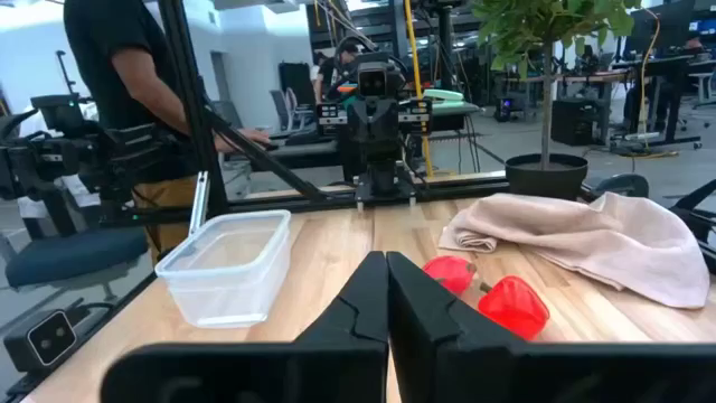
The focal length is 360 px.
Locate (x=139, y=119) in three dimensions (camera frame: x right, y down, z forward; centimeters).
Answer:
(-55.8, -22.1, 93.2)

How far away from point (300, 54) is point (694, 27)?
3845 mm

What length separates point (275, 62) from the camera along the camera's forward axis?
160.73 inches

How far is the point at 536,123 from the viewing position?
4440 millimetres

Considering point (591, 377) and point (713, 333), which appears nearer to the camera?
point (591, 377)

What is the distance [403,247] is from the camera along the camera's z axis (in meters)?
0.561

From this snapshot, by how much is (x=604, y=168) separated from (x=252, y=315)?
3.504 m

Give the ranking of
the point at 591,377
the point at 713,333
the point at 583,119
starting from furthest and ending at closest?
the point at 583,119 > the point at 713,333 > the point at 591,377

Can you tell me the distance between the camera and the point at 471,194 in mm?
750

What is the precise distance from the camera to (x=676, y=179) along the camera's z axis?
104.13 inches

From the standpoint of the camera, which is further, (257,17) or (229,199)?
(257,17)

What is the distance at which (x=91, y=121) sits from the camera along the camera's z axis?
2.445 feet

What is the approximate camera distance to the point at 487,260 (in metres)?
0.495

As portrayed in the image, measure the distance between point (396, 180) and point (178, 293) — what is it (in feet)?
1.634

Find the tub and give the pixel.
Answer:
(229,263)

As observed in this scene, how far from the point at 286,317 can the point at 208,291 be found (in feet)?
0.307

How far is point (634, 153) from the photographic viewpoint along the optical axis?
3.315 m

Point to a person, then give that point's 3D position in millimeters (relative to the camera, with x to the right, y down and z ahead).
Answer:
(133, 77), at (-529, -302, 859)

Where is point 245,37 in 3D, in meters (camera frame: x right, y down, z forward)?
(-1.196, -1.818, 3.934)
